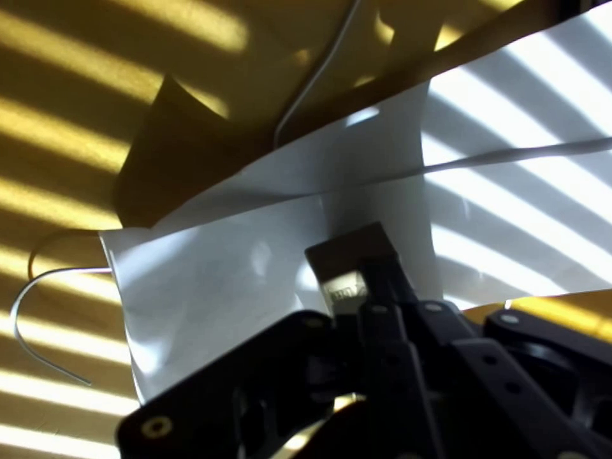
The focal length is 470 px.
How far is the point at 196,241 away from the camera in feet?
0.60

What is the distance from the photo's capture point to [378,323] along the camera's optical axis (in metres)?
0.12

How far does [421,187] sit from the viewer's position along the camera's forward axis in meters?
0.20

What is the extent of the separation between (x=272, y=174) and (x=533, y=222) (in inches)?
4.72

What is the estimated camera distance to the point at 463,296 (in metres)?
0.22

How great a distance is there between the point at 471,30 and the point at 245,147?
0.10 meters

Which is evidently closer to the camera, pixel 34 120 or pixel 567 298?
pixel 34 120

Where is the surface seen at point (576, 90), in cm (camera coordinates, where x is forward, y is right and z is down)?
(19.5, 11.1, -5.7)

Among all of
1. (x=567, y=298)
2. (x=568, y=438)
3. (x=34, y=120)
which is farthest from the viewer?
(x=567, y=298)

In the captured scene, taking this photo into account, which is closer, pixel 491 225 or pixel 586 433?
pixel 586 433

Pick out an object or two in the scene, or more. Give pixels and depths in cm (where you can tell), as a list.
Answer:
- paper (530, 192): 20.6 cm
- thin wire (16, 313)

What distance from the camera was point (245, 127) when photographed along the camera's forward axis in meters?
0.19

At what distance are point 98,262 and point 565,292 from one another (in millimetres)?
218

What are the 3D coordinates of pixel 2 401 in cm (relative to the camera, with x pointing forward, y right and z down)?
(21.8, -14.3, 8.1)

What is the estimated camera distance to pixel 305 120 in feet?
0.64

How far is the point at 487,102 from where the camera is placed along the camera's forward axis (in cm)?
19.5

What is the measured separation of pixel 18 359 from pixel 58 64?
0.438 ft

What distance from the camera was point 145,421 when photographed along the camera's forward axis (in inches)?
3.39
